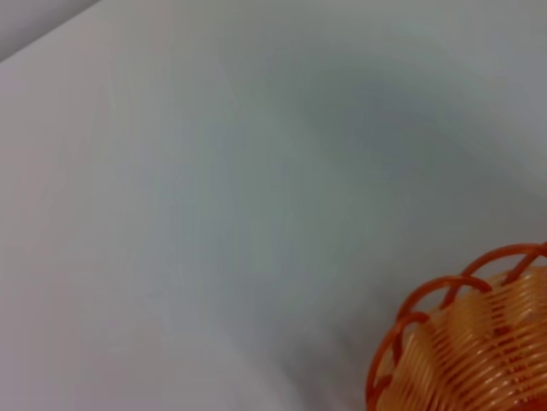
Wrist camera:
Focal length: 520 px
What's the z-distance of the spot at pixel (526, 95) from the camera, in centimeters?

27.8 centimeters

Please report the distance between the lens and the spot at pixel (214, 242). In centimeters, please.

24.6 centimeters

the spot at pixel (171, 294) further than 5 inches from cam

yes

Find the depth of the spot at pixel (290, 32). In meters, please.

0.302 meters

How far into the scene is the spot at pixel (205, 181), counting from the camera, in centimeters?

26.1 centimeters

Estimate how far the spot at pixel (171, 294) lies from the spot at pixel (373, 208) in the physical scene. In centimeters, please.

10.4 centimeters

